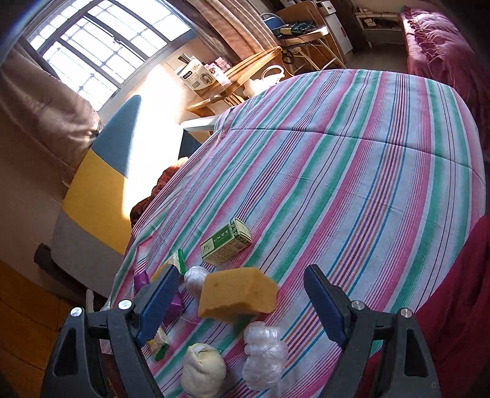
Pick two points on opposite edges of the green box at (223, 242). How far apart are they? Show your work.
Real span ≈ 4.2 cm
Edges: (216, 232), (234, 256)
Span in the image = √((234 − 216)² + (256 − 232)²) = 30 px
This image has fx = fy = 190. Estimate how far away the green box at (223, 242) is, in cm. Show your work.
Distance from the camera = focal length × real span / span in the image = 190 × 4.2 / 30 = 26.6 cm
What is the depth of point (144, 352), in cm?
26.3
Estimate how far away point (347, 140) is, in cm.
23.4
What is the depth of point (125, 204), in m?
0.850
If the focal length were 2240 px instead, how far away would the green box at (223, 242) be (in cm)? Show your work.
Distance from the camera = focal length × real span / span in the image = 2240 × 4.2 / 30 = 313.6 cm
